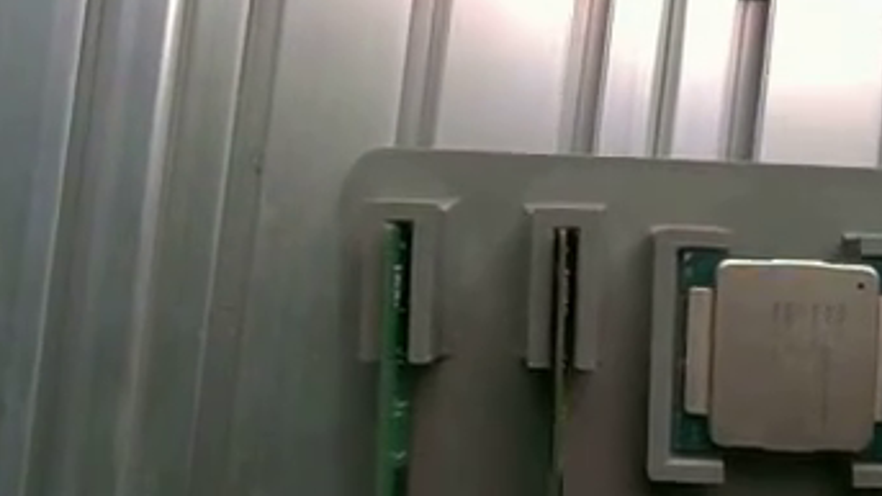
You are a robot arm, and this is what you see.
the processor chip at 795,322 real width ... 3.8 centimeters.
